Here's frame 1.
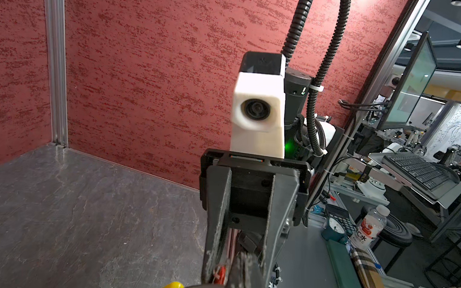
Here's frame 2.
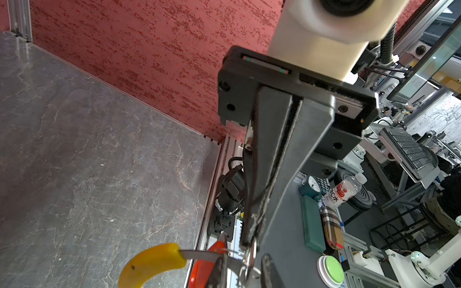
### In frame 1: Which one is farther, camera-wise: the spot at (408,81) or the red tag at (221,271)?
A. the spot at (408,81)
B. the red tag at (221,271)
A

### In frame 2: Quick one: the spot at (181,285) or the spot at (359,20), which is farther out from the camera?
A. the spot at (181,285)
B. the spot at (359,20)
A

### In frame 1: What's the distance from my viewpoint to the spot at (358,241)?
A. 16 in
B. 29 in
B

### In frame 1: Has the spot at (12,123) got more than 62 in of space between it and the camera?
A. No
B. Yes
A

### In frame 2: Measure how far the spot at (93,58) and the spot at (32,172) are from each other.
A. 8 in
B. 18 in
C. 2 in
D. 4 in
B

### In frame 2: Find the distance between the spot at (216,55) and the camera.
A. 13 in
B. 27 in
B

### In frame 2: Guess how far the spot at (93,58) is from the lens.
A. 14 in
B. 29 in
B

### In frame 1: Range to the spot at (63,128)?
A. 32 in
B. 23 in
A

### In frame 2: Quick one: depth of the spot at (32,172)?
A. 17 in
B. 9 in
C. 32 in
A

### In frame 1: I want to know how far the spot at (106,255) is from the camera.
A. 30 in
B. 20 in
B

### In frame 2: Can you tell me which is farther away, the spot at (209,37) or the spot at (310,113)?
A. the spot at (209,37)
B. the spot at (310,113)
A

